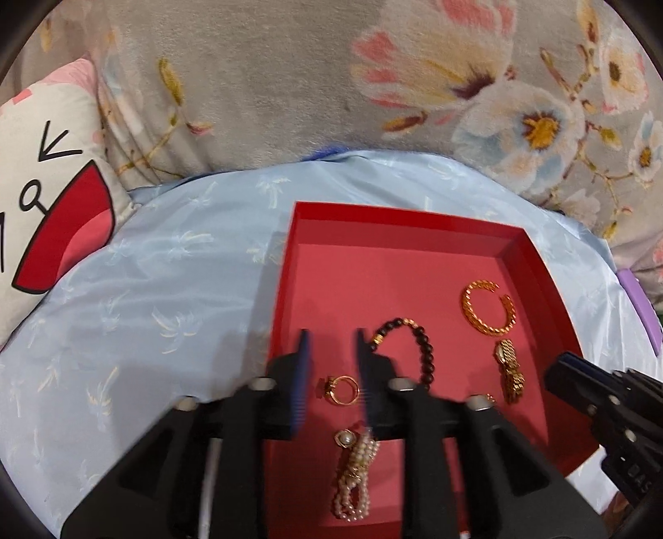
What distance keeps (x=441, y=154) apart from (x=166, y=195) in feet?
1.202

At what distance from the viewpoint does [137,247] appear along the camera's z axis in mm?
207

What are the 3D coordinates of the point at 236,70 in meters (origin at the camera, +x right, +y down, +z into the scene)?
(-0.105, -0.220, 0.204)

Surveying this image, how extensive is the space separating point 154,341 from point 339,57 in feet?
1.051

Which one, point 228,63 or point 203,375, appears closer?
point 203,375

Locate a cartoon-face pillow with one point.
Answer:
(45, 199)

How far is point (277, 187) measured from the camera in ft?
0.923

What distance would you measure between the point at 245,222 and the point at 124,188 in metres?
0.234

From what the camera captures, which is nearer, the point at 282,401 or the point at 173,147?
the point at 282,401

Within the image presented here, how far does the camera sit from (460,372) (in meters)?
0.168

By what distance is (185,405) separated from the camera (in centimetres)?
6.2

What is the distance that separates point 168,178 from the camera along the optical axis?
314 mm

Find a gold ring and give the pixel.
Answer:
(342, 389)

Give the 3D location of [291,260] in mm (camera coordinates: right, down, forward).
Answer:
(-30, -7, 190)

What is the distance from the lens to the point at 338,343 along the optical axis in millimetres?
179

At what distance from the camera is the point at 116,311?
0.174 metres

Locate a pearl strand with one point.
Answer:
(356,477)

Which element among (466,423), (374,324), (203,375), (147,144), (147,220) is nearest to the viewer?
(466,423)

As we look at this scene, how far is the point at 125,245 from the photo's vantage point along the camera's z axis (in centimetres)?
20.4

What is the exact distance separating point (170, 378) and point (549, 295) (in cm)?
33.2
